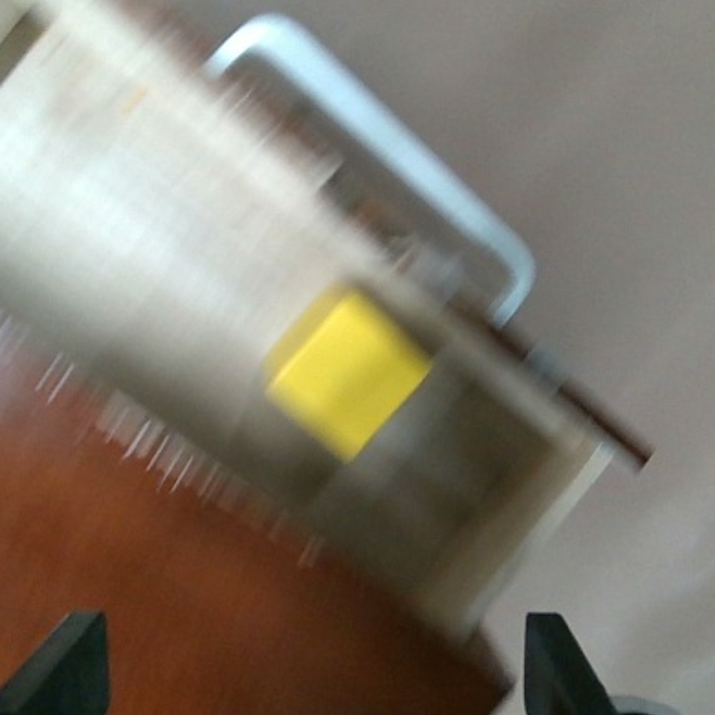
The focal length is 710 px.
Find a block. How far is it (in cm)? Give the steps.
Position in the image: (347, 373)
Edge pixels: (297, 421), (389, 319)
Apparent size = √((389 - 297)² + (421 - 319)²) = 137 px
Actual size ≈ 6.0 cm
Depth = focal length × actual size / apparent size = 710 × 6.0 / 137 = 31.1 cm
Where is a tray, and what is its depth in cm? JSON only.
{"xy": [99, 224], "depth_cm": 30.7}
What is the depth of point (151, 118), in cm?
30.0
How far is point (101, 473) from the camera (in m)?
0.24
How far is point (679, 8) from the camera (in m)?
0.46
